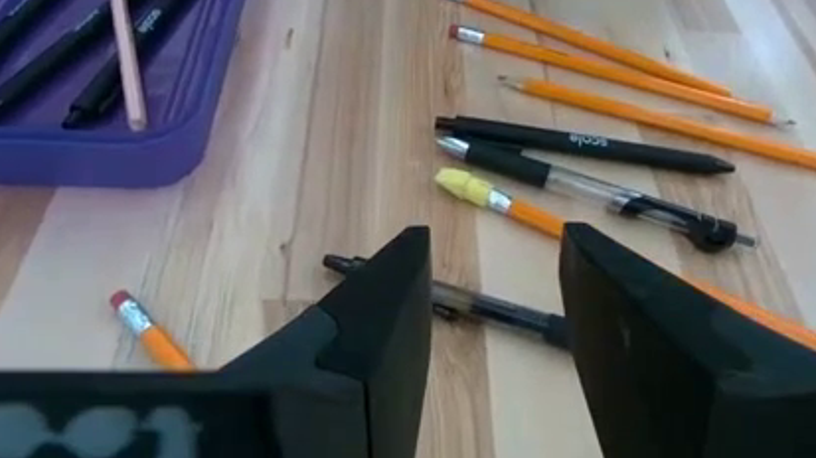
Operator: Is the target, the orange pencil located at (540,87), left or right of where the fingers are?
Robot: right
Operator: Along the gripper's pointing direction, how far is the fingertip plane from the black pen located at (12,28), in centimeters? Just the number.
Robot: 21.1
Operator: Does the black pen located at (12,28) lie on the left-hand or right-hand side of the gripper?
Robot: left
